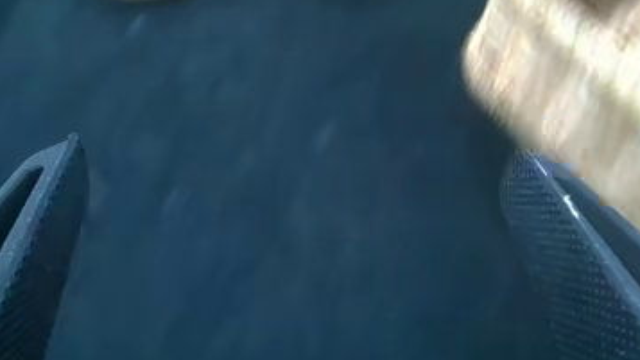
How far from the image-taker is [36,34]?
0.297m

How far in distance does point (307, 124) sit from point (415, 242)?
71mm

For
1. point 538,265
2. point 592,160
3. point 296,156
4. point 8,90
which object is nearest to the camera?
point 538,265

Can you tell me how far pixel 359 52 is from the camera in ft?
0.918

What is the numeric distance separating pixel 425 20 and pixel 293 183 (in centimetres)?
10.2

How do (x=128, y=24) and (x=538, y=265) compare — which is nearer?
(x=538, y=265)

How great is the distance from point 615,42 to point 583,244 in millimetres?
204

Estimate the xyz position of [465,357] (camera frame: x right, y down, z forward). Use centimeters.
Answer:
(5.4, 6.8, 22.8)

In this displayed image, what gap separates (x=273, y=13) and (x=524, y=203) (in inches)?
7.74

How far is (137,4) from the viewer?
0.982ft

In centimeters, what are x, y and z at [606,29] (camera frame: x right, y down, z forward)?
(12.8, -6.8, 27.9)

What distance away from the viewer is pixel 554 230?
116mm

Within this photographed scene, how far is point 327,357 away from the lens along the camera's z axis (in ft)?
0.757

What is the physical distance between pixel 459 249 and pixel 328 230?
0.175 feet

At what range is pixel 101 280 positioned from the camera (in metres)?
0.247

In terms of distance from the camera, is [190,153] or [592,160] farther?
[190,153]

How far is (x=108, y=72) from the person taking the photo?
0.285m

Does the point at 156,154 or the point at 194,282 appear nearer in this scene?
the point at 194,282

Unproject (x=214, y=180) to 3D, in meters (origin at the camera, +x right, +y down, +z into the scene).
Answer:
(-0.048, 0.000, 0.261)

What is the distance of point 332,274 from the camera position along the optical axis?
0.242 metres

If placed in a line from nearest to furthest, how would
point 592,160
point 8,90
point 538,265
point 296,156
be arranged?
point 538,265 < point 592,160 < point 296,156 < point 8,90

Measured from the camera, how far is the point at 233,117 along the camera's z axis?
0.892 feet

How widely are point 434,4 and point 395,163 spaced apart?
0.277 ft
